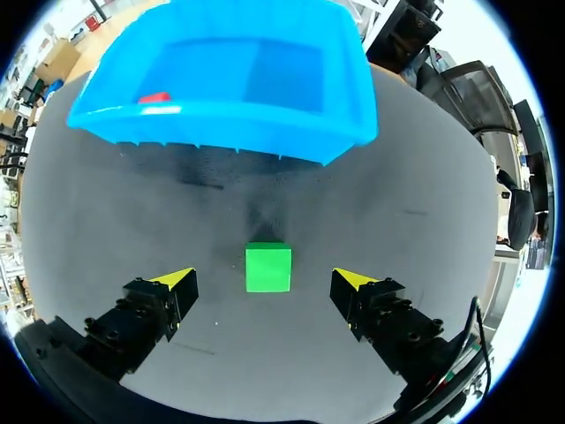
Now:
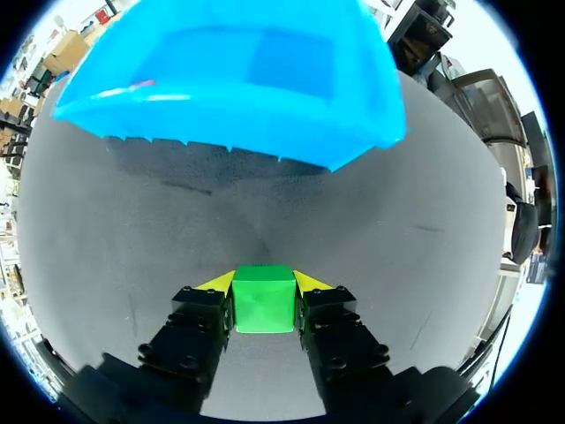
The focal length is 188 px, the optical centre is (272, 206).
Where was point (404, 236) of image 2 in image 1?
[394, 220]
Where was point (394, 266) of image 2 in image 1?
[386, 247]
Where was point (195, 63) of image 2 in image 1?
[199, 72]
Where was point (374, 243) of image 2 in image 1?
[366, 226]
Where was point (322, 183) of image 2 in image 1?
[317, 175]
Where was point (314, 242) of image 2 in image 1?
[313, 226]
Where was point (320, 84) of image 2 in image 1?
[313, 89]
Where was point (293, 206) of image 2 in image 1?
[293, 196]
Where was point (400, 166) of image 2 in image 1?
[386, 158]
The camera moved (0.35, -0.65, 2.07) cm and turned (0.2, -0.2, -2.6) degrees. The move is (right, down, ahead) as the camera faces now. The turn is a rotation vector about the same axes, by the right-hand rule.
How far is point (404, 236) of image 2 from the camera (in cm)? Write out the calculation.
Same point in image 1: (394, 220)
Lens distortion: too large to triangulate
Depth by eye ≈ 12.3 cm
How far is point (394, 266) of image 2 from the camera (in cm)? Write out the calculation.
Same point in image 1: (386, 247)
Lens distortion: too large to triangulate
Depth by eye ≈ 12.1 cm
